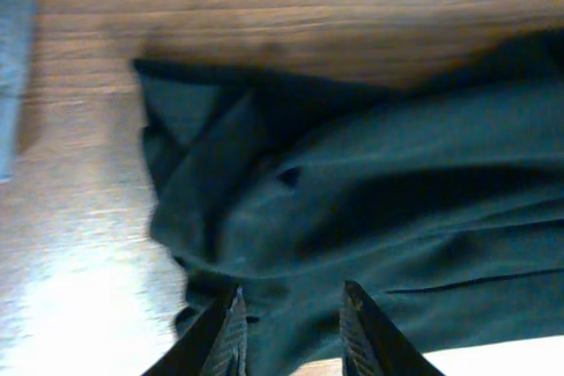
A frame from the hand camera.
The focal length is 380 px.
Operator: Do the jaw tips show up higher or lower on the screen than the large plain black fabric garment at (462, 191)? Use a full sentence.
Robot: In the 2D image, the jaw tips appear lower than the large plain black fabric garment at (462, 191).
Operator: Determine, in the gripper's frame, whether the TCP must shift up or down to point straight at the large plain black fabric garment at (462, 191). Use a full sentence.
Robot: For pointing at the large plain black fabric garment at (462, 191), the required vertical shift in the tool frame is down.
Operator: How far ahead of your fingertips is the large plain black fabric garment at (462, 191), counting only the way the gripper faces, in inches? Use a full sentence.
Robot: Along where the gripper points, the separation between its tips and the large plain black fabric garment at (462, 191) is 4.0 inches.
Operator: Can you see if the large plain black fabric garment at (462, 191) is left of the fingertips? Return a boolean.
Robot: false
